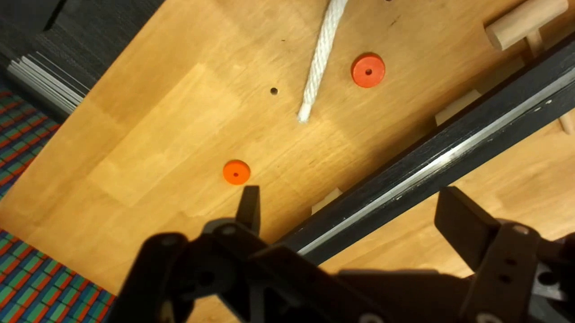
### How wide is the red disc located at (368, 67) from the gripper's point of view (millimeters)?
38 mm.

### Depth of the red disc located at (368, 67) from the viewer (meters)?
0.375 m.

